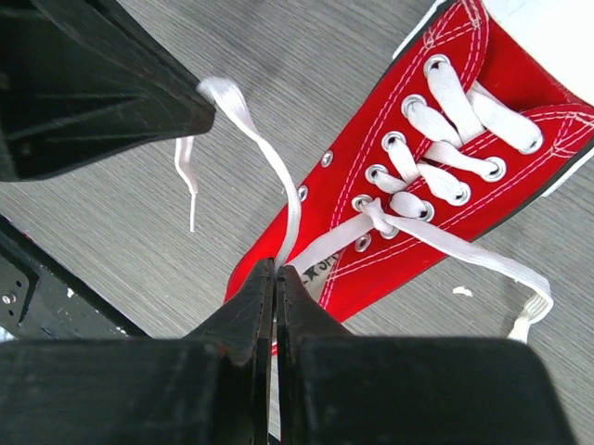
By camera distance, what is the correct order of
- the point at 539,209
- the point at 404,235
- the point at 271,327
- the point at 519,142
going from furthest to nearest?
the point at 539,209, the point at 404,235, the point at 519,142, the point at 271,327

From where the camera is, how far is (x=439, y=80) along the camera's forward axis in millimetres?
153

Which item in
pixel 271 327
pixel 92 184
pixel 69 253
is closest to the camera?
pixel 271 327

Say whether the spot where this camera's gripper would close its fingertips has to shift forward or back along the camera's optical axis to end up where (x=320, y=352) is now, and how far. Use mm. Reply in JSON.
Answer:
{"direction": "back", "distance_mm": 116}

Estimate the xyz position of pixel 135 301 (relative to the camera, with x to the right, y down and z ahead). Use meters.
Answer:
(-0.128, 0.063, 0.312)

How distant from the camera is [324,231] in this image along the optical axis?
0.19 metres

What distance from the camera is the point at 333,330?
0.276 feet

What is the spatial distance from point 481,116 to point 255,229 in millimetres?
146

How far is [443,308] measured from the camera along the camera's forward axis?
234 mm

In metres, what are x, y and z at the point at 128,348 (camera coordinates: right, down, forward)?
(-0.014, 0.011, 0.033)

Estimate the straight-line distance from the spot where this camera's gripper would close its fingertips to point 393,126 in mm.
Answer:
76

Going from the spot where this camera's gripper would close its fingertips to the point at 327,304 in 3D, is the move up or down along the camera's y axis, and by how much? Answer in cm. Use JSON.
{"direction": "down", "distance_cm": 2.1}

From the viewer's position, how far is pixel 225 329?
0.08 meters

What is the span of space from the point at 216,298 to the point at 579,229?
0.22 metres

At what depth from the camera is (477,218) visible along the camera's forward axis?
170 millimetres

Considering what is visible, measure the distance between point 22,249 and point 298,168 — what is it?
0.26m

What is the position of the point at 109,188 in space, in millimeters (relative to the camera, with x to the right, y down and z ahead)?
(-134, -24, 282)

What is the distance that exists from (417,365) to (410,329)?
227 mm

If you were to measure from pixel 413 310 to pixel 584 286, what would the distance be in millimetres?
86

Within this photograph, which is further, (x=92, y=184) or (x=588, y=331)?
(x=92, y=184)

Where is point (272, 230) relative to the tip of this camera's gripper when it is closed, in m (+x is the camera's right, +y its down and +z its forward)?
(-0.005, -0.013, 0.059)

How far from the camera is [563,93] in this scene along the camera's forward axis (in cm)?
14.8

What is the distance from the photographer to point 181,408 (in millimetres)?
30

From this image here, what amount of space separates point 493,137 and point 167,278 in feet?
0.76

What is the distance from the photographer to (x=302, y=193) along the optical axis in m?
0.19

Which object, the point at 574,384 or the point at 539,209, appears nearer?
the point at 539,209

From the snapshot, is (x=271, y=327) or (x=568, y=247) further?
(x=568, y=247)
